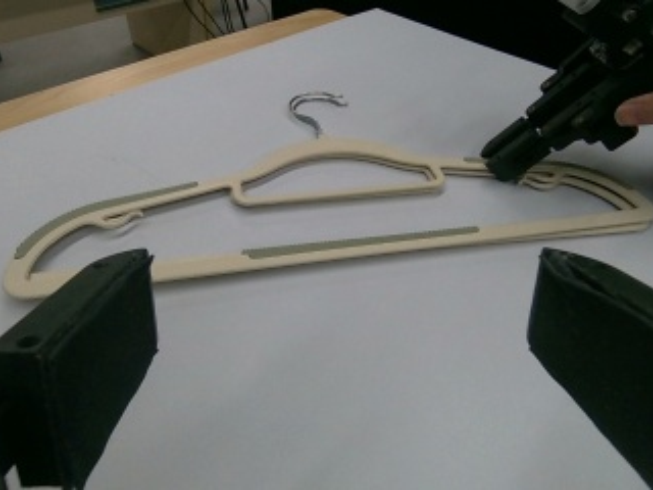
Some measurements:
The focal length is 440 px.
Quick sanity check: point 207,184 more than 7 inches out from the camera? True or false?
true
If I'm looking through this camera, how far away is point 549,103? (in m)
0.330
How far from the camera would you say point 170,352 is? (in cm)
22.0
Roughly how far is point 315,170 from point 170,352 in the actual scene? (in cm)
17.8
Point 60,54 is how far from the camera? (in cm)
182.5
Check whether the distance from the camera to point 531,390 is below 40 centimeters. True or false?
true
